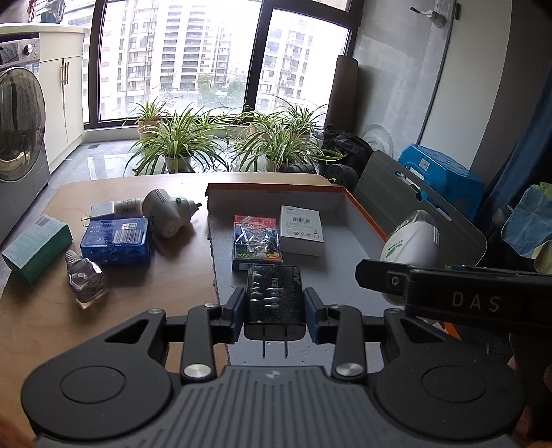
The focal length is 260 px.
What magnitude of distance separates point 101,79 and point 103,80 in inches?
0.61

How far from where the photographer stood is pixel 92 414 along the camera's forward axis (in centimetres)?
3.5

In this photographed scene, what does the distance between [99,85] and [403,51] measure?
6.831ft

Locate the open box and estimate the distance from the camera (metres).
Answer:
(345, 272), 0.332 metres

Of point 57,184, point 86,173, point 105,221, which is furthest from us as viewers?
point 86,173

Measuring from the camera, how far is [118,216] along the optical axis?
313mm

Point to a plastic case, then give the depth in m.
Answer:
(117, 241), 0.261 m

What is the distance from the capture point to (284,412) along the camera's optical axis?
0.046 metres

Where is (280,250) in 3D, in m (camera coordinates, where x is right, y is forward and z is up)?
(0.008, 0.337, -0.019)

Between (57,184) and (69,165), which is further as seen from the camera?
(69,165)

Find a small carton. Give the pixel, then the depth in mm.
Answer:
(300, 229), 343 mm

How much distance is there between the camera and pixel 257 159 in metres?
1.231

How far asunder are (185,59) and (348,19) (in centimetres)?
126.8

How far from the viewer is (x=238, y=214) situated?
1.290ft

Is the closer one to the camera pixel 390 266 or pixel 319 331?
pixel 319 331

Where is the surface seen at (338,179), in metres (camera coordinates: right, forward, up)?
(0.318, 1.230, 0.280)

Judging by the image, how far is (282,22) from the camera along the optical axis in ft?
4.527

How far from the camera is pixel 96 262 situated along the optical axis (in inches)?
10.02

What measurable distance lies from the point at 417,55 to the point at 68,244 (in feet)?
5.560

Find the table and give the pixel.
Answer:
[165,275]

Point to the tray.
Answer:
(362, 213)

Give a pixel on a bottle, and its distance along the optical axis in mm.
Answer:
(84,279), 214 mm

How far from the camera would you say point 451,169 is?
0.682 m
